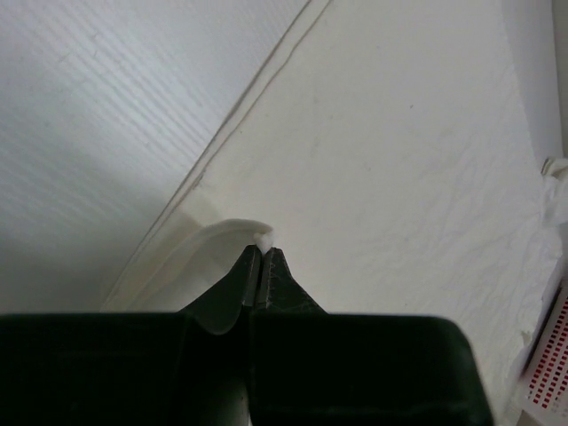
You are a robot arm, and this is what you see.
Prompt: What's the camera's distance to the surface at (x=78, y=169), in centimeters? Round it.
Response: 14

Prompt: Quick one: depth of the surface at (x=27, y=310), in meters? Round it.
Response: 0.14

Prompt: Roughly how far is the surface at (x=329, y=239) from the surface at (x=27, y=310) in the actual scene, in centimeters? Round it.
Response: 17

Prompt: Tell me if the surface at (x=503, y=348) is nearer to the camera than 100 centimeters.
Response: yes

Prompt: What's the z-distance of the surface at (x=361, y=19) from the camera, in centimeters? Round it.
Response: 22

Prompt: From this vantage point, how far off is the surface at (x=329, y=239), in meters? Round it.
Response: 0.24

